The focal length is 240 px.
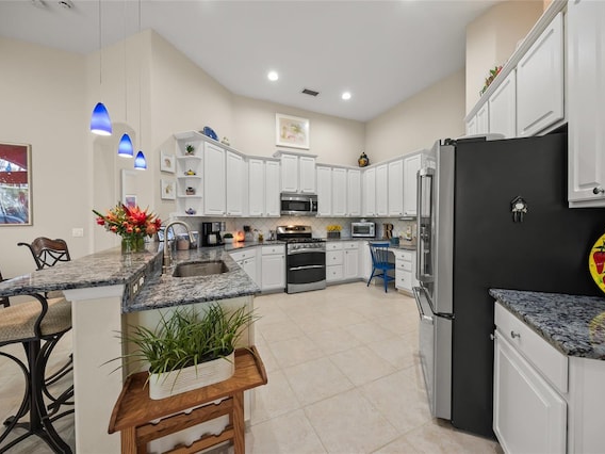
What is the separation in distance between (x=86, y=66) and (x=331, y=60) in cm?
350

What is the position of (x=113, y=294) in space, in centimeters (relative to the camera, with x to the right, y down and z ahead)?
(-87, 31, 110)

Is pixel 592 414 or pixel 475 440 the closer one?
pixel 592 414

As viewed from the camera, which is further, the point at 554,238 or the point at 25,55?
the point at 25,55

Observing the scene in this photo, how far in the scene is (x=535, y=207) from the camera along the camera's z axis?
52.0 inches

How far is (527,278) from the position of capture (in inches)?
52.6

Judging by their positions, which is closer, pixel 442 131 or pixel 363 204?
pixel 442 131

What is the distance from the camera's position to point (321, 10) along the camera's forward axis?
2739 mm

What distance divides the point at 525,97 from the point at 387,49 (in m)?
2.41

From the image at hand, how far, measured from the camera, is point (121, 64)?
3.17 meters

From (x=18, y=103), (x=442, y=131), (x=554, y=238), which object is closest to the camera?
(x=554, y=238)

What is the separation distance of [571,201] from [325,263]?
3.66m

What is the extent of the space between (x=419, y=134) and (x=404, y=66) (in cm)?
131

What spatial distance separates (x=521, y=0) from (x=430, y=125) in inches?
74.9

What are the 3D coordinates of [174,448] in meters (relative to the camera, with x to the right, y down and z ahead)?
(-0.62, 1.07, 1.15)

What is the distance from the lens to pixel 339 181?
5184 mm

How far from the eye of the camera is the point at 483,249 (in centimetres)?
140

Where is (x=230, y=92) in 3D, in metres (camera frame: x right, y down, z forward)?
(-1.35, -2.54, 4.47)

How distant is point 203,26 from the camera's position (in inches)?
117

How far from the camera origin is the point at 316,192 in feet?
16.2

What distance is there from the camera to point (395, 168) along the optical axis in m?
4.66

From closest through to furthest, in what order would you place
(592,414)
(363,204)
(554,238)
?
(592,414) → (554,238) → (363,204)

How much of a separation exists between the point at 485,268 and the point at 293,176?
147 inches
